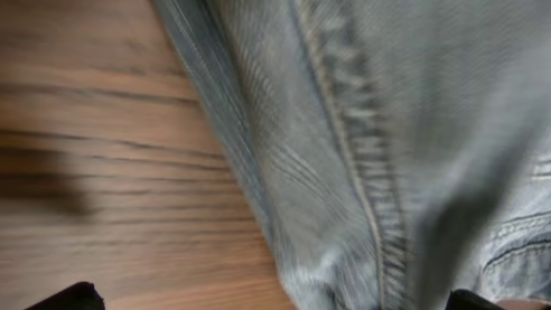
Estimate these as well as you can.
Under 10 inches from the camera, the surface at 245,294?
Yes

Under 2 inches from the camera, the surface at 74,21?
No

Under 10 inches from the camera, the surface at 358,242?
Yes

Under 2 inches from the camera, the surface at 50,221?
No

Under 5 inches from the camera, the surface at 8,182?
Yes

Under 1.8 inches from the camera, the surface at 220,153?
No

